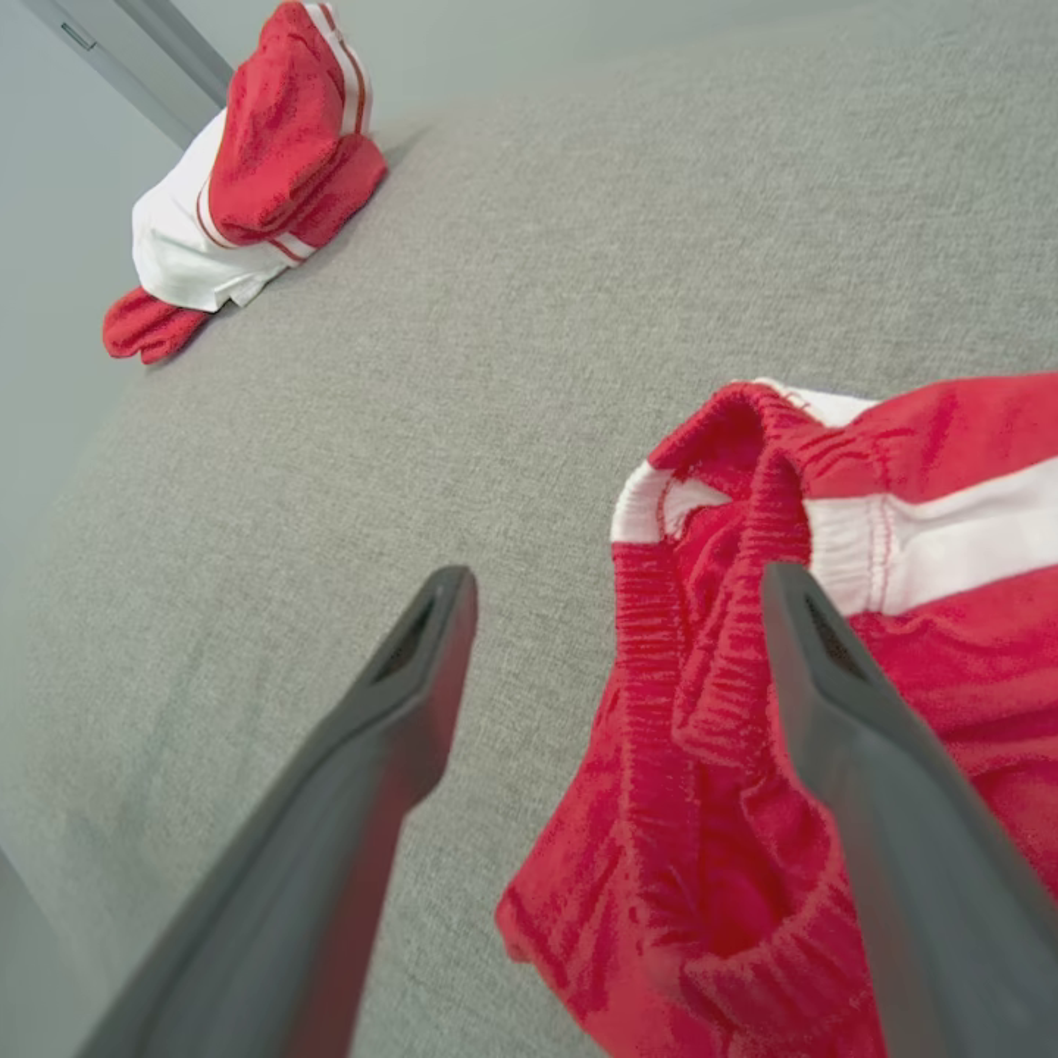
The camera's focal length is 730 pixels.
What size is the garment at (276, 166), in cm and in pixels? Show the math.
Physical size ~ 22.0 cm
Edge pixels: (141, 354), (355, 58)
Apparent size = sqrt((355 - 141)**2 + (354 - 58)**2) = 365 px
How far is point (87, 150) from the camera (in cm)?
86.8
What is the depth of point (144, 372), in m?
0.47
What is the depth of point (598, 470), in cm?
22.6
